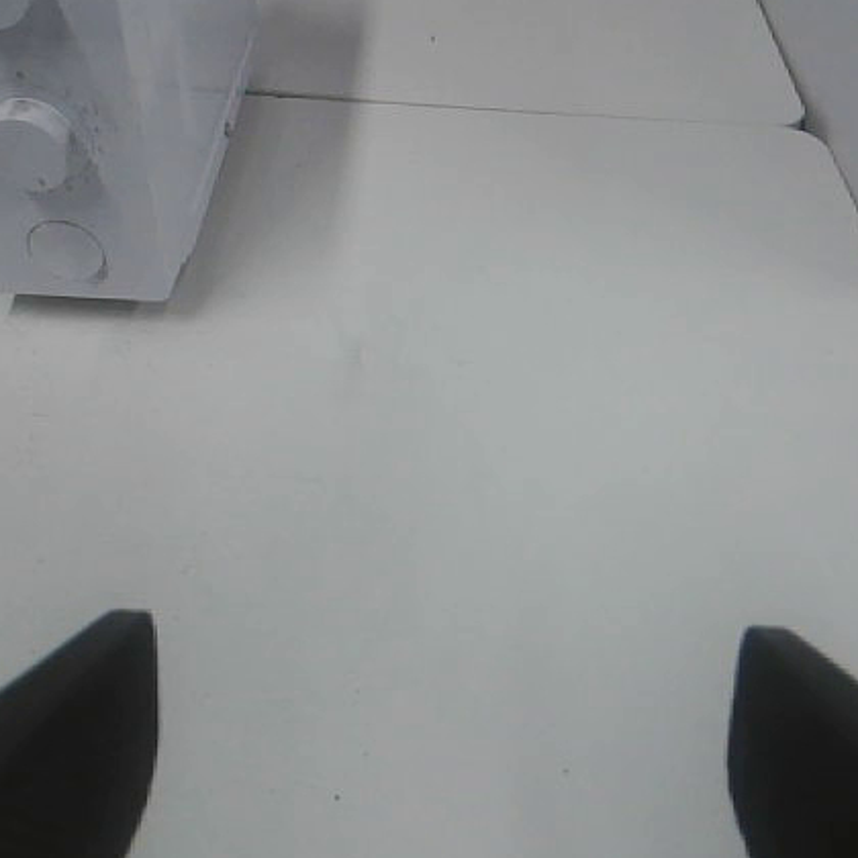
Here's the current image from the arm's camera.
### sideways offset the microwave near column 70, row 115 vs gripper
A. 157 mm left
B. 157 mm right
A.

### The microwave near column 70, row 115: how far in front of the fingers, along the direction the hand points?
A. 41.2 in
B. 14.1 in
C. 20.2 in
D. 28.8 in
B.

